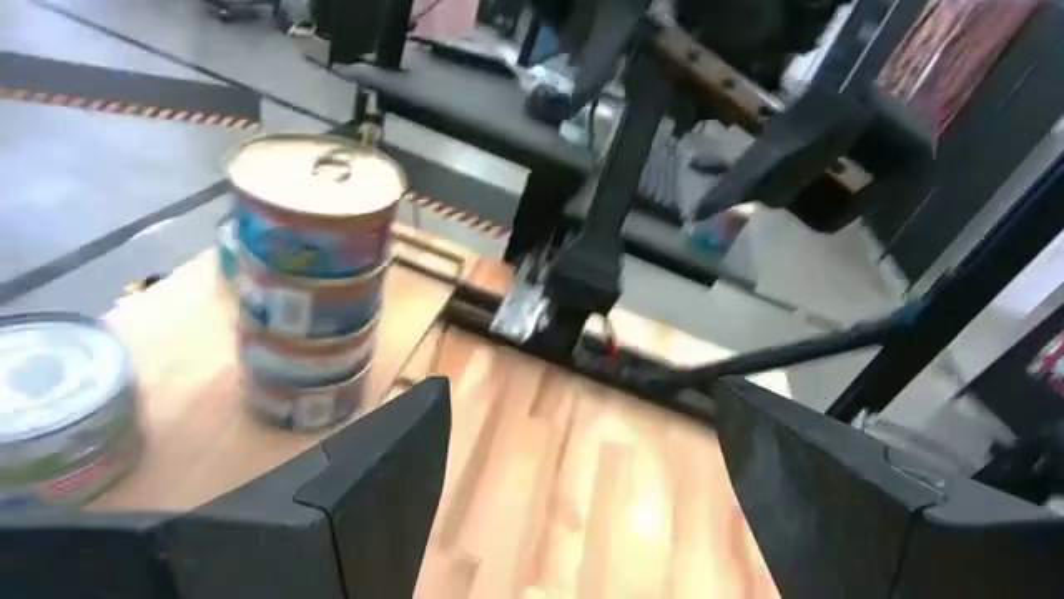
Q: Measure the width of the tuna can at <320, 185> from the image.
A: 0.073 meters
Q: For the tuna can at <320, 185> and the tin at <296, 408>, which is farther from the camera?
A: The tin
